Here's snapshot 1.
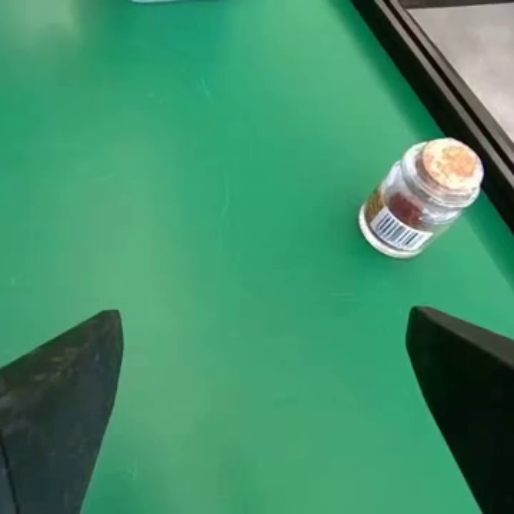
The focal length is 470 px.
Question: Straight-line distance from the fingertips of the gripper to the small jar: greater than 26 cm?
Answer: No.

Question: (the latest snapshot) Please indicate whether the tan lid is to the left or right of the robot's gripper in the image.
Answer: Right.

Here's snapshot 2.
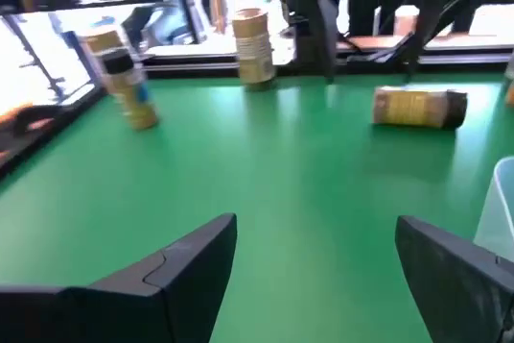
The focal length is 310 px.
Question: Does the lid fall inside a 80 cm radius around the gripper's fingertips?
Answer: Yes.

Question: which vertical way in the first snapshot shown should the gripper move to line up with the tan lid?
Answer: Up.

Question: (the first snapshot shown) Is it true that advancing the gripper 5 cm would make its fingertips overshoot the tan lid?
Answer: No.

